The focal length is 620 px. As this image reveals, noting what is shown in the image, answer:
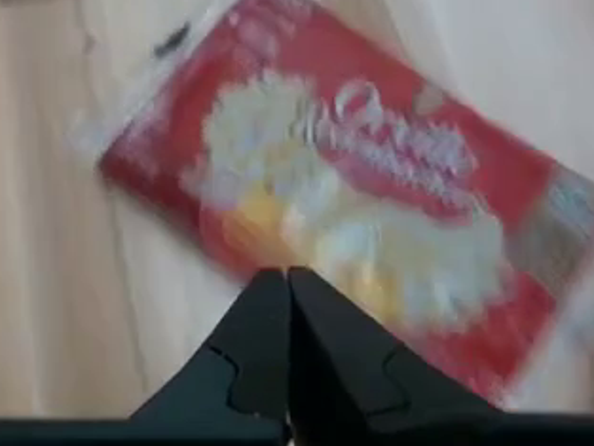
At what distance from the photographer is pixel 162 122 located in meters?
0.219

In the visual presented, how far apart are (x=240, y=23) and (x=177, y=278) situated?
0.101 metres

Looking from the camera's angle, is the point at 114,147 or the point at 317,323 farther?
the point at 114,147

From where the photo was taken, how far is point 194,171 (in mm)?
214

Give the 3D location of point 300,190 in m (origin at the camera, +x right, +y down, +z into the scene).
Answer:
(0.001, -0.012, 0.219)

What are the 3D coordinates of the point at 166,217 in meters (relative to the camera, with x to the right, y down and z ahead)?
(-0.047, -0.002, 0.216)

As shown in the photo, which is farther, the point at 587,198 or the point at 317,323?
the point at 587,198

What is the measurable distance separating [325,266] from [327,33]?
0.092 metres

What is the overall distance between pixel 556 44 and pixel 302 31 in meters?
0.112

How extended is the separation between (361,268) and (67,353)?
0.339 ft

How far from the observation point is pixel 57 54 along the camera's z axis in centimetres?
22.7

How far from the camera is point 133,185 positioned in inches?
8.41

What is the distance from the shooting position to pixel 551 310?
0.223m

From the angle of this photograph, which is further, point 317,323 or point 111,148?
point 111,148

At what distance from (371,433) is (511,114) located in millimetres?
219

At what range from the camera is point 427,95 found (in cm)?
23.7

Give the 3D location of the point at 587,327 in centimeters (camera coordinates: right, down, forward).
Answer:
(10.3, 3.7, 23.6)

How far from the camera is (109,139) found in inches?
8.73

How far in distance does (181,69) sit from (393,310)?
11.6cm

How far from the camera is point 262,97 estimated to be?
227mm

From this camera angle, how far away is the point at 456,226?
22.6 cm
